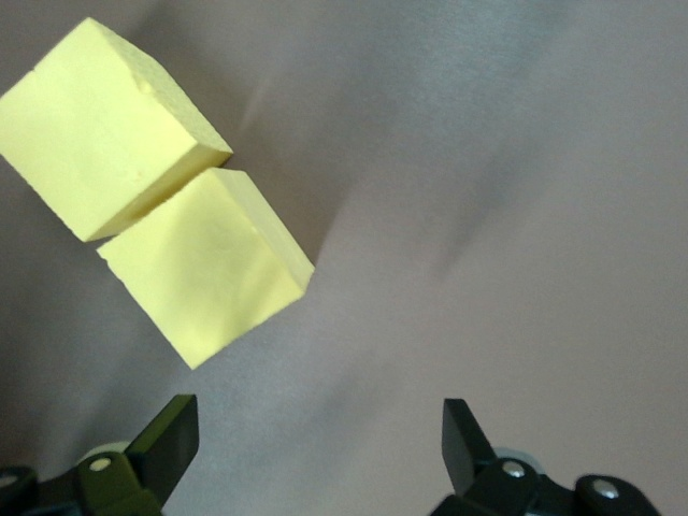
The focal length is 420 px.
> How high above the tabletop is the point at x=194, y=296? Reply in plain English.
It's 6 cm up.
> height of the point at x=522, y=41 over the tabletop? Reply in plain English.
Its height is 0 cm.
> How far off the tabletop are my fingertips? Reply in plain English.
The tips are 8 cm up.
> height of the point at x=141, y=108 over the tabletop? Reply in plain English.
It's 6 cm up.
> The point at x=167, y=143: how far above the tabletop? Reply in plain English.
It's 6 cm up.
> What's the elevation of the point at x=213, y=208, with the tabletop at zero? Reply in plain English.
Its height is 6 cm.
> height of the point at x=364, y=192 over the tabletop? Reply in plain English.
It's 0 cm up.
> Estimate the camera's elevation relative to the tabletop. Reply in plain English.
The camera is at 23 cm.
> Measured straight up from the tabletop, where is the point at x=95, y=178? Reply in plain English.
It's 6 cm up.
